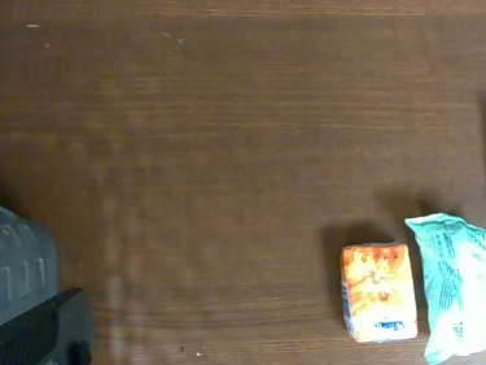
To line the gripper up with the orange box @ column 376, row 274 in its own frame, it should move 0.060 meters to the right and 0.157 meters down.
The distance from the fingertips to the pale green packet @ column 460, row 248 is 0.260 meters.
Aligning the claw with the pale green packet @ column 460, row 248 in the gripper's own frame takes 0.122 meters to the right and 0.130 meters down.
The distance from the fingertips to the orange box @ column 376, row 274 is 0.254 meters.
